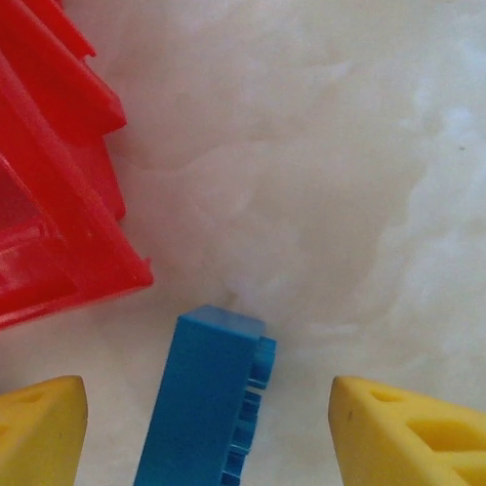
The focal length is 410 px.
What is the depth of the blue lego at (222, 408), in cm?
9.6
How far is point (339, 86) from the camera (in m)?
0.121
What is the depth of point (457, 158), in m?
0.114
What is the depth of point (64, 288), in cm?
9.6
